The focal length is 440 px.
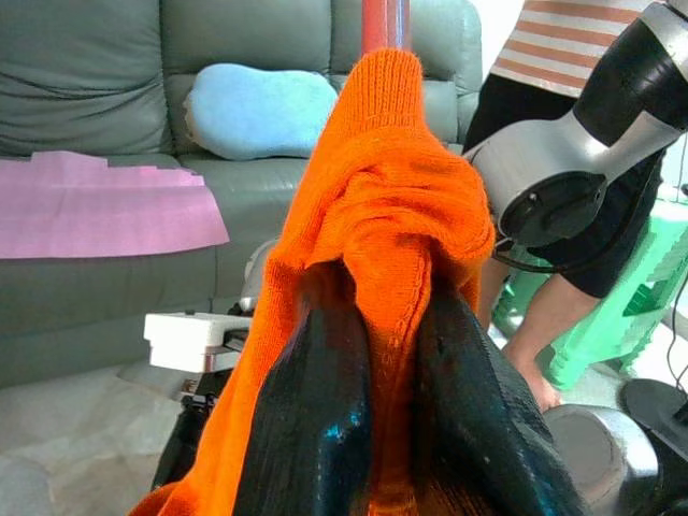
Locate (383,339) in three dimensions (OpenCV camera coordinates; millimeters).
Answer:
(6, 13, 70)

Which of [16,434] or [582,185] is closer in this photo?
[582,185]

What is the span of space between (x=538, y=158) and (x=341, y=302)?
0.807 ft

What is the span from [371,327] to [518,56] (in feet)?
3.157

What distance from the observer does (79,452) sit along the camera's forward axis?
915 millimetres

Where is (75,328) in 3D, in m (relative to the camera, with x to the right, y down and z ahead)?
(-0.579, 0.154, 0.920)

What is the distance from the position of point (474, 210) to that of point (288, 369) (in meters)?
0.041

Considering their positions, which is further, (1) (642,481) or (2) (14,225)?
(2) (14,225)

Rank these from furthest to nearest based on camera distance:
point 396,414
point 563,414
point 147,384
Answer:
point 147,384, point 563,414, point 396,414

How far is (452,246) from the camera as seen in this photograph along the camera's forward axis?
7.4 cm

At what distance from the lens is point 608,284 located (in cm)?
101.2

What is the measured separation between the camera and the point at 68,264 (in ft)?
2.665

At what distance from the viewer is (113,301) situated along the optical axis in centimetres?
91.0

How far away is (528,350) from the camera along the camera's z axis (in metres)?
1.208

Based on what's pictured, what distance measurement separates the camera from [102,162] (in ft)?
3.485

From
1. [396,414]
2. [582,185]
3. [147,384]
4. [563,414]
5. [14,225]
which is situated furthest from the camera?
[147,384]

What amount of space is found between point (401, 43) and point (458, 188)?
0.057 meters

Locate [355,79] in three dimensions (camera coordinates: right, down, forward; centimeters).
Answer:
(0.2, -3.9, 9.5)

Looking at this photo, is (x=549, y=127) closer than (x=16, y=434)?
Yes

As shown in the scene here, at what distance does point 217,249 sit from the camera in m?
0.936

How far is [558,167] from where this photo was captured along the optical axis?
26.9 cm

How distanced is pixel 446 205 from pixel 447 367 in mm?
28
